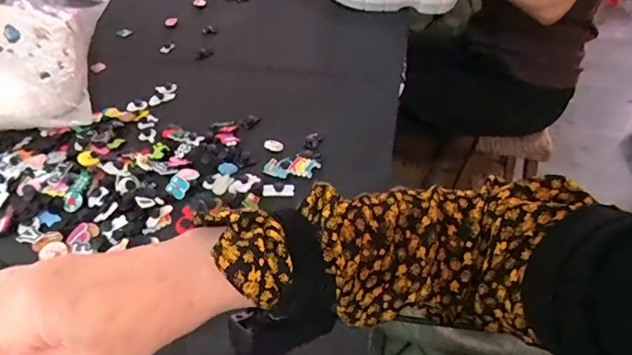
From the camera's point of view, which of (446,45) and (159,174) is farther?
(446,45)

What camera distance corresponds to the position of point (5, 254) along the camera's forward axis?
0.452m

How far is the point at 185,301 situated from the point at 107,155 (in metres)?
0.382

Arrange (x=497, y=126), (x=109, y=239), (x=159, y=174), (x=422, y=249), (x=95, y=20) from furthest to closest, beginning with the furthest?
(x=497, y=126) → (x=95, y=20) → (x=159, y=174) → (x=109, y=239) → (x=422, y=249)

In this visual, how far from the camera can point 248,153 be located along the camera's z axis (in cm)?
58.2

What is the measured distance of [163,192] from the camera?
51.3 centimetres

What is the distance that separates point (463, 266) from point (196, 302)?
16.8 cm

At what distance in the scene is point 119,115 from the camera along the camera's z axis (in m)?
0.640

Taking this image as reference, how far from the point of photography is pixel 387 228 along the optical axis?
29.2 centimetres

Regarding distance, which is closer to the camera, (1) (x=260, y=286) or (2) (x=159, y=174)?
(1) (x=260, y=286)

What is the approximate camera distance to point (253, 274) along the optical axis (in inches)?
9.91

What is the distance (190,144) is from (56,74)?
0.712 feet

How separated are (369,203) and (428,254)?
4.9 centimetres

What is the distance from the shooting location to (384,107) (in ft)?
2.984

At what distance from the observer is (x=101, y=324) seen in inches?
8.70

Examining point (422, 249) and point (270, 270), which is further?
point (422, 249)

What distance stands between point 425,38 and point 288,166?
0.737 meters

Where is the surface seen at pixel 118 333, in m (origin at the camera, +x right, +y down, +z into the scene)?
(-0.096, 0.075, 0.225)

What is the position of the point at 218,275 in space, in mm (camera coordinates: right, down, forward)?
(-52, 52, 247)

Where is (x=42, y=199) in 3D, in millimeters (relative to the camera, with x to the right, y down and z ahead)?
(-298, 24, 504)

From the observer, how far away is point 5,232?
47.4 centimetres

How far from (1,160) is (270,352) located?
0.440 meters

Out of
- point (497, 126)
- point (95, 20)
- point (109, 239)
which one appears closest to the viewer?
point (109, 239)
